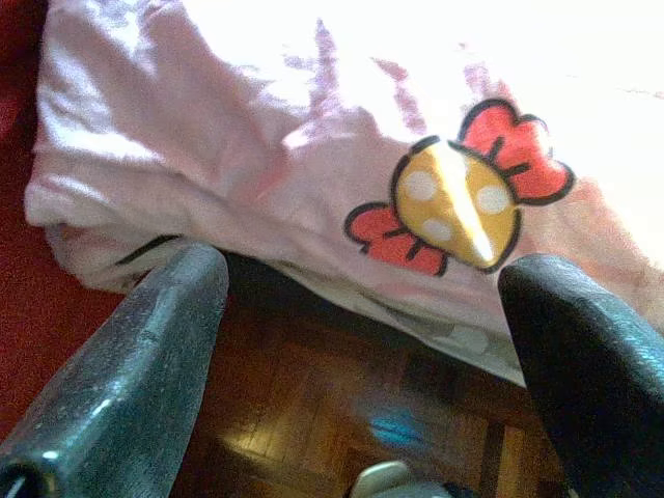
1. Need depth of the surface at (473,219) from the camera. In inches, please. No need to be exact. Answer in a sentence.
It's about 8 inches away.
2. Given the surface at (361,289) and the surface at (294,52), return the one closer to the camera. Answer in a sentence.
The surface at (294,52) is in front.
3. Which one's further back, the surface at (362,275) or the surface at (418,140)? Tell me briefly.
The surface at (362,275), I'd say.
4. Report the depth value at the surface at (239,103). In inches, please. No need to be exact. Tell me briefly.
Somewhere near 8 inches.
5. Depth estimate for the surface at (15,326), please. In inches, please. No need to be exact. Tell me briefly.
Roughly 12 inches from the viewpoint.
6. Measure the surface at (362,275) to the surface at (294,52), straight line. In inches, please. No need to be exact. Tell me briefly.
Estimated: 5 inches.
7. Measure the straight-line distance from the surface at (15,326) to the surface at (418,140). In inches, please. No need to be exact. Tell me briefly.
Estimated: 12 inches.
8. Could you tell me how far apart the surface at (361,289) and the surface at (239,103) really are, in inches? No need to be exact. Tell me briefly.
Best guess: 5 inches.
